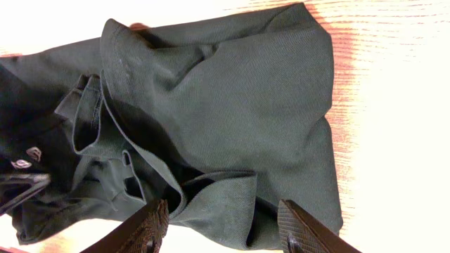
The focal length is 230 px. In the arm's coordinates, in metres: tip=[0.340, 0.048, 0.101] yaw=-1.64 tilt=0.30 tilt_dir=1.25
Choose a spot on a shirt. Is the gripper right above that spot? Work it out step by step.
Shirt: pixel (232, 105)
Where the gripper would land: (255, 135)
Offset right in the picture: about -0.018 m
Offset up in the picture: about 0.021 m
Picture right, in the arm's axes = (cos(yaw), sin(yaw)) = (cos(-1.64), sin(-1.64)) = (-0.069, -0.998)
Picture up, in the arm's axes = (-sin(yaw), cos(yaw)) = (0.998, -0.069)
Move = offset right * picture right + offset up * picture up = -0.018 * (-0.069, -0.998) + 0.021 * (0.998, -0.069) = (0.022, 0.017) m
Target = tip + move = (0.340, 0.048) + (0.022, 0.017) = (0.362, 0.065) m
Length of the move = sqrt(0.022^2 + 0.017^2) = 0.028 m
Lined up (within 0.02 m)? 0.028 >= 0.02, so no
